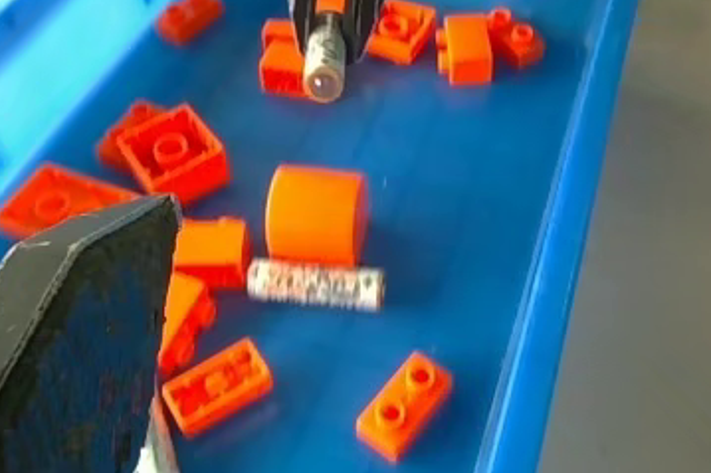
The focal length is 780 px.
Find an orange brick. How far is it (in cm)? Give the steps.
Location: (228, 382)
Endpoints: (173, 413), (264, 361)
Span in pixels = √((264 - 173)² + (413 - 361)²) = 105 px
Physical span ≈ 3.1 cm
Distance = focal length × physical span / span in pixels = 780 × 3.1 / 105 = 23.0 cm
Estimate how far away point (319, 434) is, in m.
0.236
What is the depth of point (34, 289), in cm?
6.8
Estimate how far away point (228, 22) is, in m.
0.367
